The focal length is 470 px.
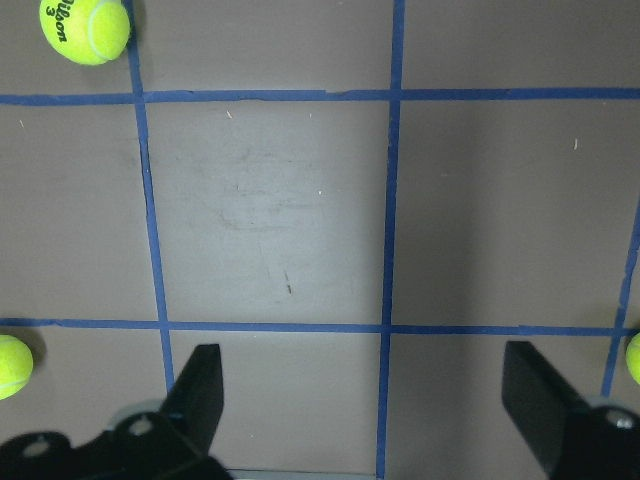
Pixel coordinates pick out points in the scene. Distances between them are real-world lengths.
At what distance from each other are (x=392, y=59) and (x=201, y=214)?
232mm

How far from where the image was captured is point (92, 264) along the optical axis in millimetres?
486

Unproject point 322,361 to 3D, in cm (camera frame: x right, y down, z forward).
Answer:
(-0.6, 13.4, 50.8)

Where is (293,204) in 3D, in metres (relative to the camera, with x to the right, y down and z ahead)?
(-0.034, -0.033, 0.457)

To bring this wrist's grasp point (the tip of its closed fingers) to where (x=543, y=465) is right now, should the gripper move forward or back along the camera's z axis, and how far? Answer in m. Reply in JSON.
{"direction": "back", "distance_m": 0.043}

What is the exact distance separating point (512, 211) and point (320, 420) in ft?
1.012

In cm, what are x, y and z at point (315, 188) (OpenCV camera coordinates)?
(-1.2, -4.8, 45.1)

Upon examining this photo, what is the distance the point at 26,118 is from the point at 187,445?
0.462m

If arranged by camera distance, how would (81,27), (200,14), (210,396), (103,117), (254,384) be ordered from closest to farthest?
(210,396) → (81,27) → (200,14) → (103,117) → (254,384)

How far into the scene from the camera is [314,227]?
1.520 ft

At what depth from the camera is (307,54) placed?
0.415 metres

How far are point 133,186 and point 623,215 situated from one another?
1.556 feet

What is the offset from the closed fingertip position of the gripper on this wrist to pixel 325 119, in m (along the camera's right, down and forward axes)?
(-0.014, -0.148, 0.272)

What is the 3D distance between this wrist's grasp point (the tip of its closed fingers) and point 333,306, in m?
0.330

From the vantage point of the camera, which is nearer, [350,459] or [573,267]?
[573,267]

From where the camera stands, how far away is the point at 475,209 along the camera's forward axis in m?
0.451

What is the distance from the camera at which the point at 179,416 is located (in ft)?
0.357

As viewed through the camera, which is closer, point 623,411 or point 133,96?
point 623,411

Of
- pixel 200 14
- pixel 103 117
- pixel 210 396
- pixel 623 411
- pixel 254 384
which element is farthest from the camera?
pixel 254 384

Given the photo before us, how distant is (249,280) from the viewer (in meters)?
0.483

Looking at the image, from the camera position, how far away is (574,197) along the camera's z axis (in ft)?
1.453

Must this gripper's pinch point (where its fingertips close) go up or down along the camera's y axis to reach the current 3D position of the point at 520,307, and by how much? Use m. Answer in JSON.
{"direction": "down", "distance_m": 0.032}

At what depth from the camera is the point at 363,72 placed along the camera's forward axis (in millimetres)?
418

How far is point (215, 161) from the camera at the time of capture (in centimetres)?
44.8

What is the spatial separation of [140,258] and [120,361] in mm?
128

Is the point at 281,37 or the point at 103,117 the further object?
the point at 103,117

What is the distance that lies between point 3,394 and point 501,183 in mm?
540
